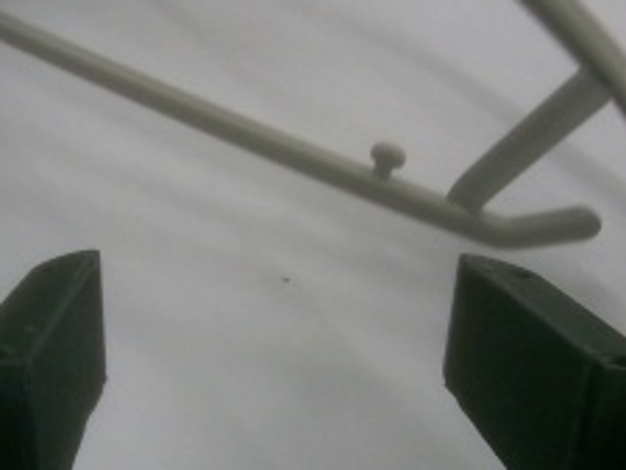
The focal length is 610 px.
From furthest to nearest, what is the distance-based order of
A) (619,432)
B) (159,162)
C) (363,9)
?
1. (363,9)
2. (159,162)
3. (619,432)

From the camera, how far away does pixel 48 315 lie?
0.244ft

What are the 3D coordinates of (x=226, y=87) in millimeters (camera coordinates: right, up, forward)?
(-39, 65, 267)

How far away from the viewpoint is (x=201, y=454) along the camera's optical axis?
0.18 metres

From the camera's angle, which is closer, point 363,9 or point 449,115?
point 449,115

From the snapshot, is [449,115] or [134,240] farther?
[449,115]

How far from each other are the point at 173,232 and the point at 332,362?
0.08m

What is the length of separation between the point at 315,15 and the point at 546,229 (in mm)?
147

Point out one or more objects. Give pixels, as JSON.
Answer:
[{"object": "hanger", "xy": [218, 118]}]

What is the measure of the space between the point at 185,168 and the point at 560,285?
143 mm

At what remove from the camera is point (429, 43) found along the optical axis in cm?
28.3

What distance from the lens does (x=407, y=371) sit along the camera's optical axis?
198mm

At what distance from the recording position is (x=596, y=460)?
0.08 meters

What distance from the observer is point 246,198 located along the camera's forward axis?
9.22 inches

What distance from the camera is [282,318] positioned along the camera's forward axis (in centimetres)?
20.6

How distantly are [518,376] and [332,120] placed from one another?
0.18 meters

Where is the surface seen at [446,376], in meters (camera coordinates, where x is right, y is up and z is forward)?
(0.023, -0.025, 0.112)

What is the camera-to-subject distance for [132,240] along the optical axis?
0.22 meters
